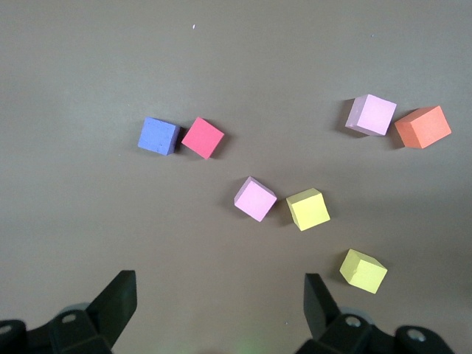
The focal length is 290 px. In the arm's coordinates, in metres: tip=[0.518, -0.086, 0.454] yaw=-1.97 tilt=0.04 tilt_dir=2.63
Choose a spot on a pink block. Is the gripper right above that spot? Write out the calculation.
Pink block: pixel (254, 198)
Where the gripper would land: (234, 182)
Offset right in the picture ≈ 0.040 m
Offset up in the picture ≈ -0.025 m
Picture right, in the arm's axes = (cos(yaw), sin(yaw)) = (cos(-1.97), sin(-1.97)) = (-0.389, -0.921)
Picture up, in the arm's axes = (-sin(yaw), cos(yaw)) = (0.921, -0.389)
Move = offset right * picture right + offset up * picture up = 0.040 * (-0.389, -0.921) + (-0.025) * (0.921, -0.389) = (-0.039, -0.027) m
New position = tip + move = (0.518, -0.086) + (-0.039, -0.027) = (0.479, -0.113) m
Length of the move = sqrt((-0.039)^2 + (-0.027)^2) = 0.047 m
Lined up (within 0.02 m)? 0.047 >= 0.02, so no
